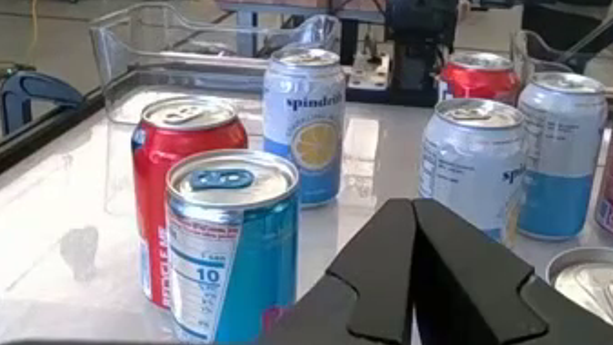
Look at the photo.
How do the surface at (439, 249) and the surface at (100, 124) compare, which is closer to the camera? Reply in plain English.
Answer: The surface at (439, 249) is nearer.
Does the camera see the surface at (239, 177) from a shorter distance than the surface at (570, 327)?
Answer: no
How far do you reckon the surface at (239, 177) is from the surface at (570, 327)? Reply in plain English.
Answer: Just about 7.6 inches.
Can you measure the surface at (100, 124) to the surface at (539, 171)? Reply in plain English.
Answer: It's about 18.1 inches.
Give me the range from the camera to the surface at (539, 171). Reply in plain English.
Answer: 17.3 inches, roughly.
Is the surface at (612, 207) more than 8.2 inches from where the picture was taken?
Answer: yes
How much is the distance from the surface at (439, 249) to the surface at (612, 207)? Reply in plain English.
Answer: They're about 17.0 inches apart.
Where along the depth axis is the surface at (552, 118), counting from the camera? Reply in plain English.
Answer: 16.4 inches from the camera.
